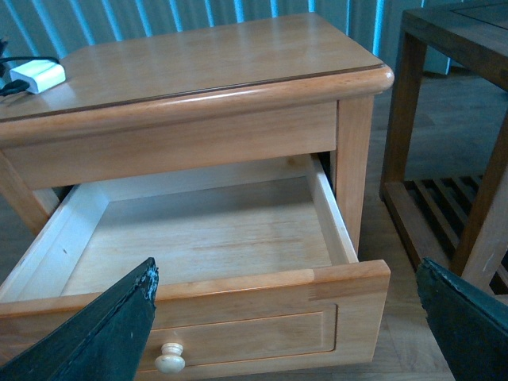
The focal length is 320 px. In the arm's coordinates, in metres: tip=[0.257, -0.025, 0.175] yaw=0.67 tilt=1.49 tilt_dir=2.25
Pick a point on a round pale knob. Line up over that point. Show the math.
Round pale knob: pixel (170, 359)
Where the gripper would land: below the picture
Offset right in the picture ≈ -0.107 m
Offset up in the picture ≈ 0.067 m
Picture right, in the arm's axes = (cos(yaw), sin(yaw)) = (cos(0.67), sin(0.67)) = (0.784, 0.621)
Picture up, in the arm's axes = (-sin(yaw), cos(yaw)) = (-0.621, 0.784)
Move = offset right * picture right + offset up * picture up = -0.107 * (0.784, 0.621) + 0.067 * (-0.621, 0.784) = (-0.125, -0.014) m
New position = tip + move = (0.257, -0.025) + (-0.125, -0.014) = (0.132, -0.039) m
Length of the move = sqrt((-0.125)^2 + (-0.014)^2) = 0.126 m
Already lined up (within 0.02 m)? 0.126 >= 0.02, so no
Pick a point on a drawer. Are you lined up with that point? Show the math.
Drawer: pixel (198, 237)
Where the gripper would land: below the picture
Offset right in the picture ≈ -0.118 m
Offset up in the picture ≈ 0.253 m
Picture right, in the arm's axes = (cos(yaw), sin(yaw)) = (cos(0.67), sin(0.67)) = (0.784, 0.621)
Picture up, in the arm's axes = (-sin(yaw), cos(yaw)) = (-0.621, 0.784)
Move = offset right * picture right + offset up * picture up = -0.118 * (0.784, 0.621) + 0.253 * (-0.621, 0.784) = (-0.250, 0.125) m
New position = tip + move = (0.257, -0.025) + (-0.250, 0.125) = (0.007, 0.100) m
Length of the move = sqrt((-0.250)^2 + 0.125^2) = 0.280 m
Lined up (within 0.02 m)? 0.280 >= 0.02, so no
